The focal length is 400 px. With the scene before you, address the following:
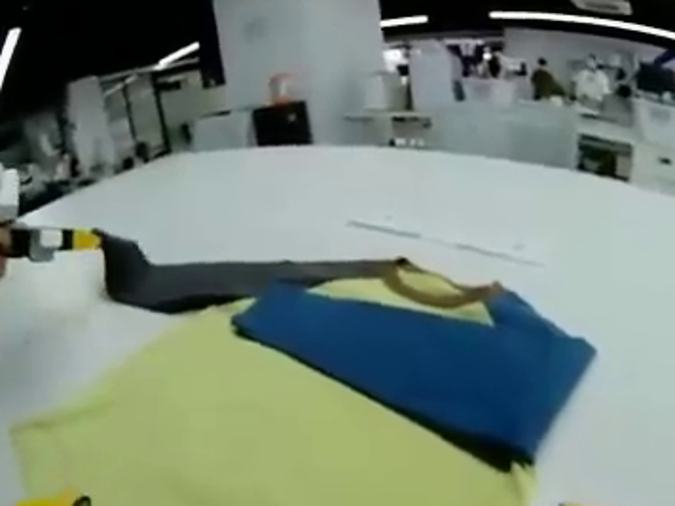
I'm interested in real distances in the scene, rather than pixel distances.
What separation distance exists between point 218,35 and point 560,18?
454.6cm

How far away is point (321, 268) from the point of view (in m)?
0.478

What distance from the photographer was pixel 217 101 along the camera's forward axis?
3725 millimetres

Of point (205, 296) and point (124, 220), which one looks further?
point (124, 220)

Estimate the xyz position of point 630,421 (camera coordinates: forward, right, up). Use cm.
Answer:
(21.8, 21.8, -11.0)

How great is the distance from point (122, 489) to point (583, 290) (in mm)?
468

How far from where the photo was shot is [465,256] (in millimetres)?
481

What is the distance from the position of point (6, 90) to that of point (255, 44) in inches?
127.26

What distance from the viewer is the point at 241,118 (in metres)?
1.767

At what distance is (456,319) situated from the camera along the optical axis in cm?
34.6

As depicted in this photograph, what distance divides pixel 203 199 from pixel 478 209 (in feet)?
1.905

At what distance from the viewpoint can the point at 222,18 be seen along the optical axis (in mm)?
3142

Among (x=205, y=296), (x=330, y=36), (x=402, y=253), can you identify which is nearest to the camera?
(x=205, y=296)

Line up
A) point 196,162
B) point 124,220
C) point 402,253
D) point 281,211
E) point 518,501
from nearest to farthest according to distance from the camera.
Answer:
point 518,501
point 402,253
point 281,211
point 124,220
point 196,162

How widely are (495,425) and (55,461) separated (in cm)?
32.9

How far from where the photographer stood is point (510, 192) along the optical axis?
70.3cm

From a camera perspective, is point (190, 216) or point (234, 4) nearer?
point (190, 216)

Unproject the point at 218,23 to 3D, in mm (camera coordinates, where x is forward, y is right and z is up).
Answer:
(3202, -1029, 2178)

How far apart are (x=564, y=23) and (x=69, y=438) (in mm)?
6445

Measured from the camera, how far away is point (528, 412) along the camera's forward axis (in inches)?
9.21

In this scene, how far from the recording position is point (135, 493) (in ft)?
0.670

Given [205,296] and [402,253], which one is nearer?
[205,296]

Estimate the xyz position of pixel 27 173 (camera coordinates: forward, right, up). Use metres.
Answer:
(3.787, -3.687, 1.152)
